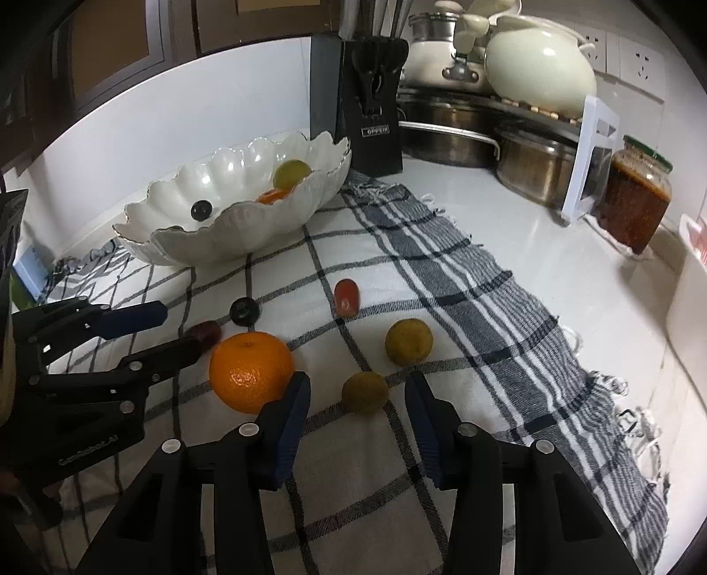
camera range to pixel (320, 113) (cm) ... 32.4
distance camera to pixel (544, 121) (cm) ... 20.1
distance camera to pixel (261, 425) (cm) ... 7.8
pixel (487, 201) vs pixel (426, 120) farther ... pixel (426, 120)
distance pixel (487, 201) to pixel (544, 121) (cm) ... 13.2
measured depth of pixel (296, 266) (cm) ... 22.1
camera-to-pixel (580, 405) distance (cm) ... 11.4
